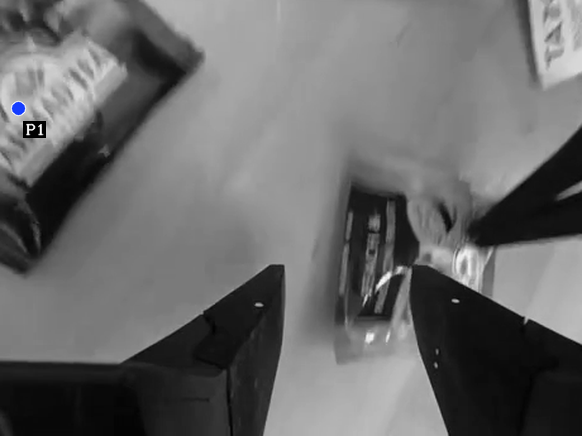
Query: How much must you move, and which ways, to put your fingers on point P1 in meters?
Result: left 0.068; up 0.047; back 0.012
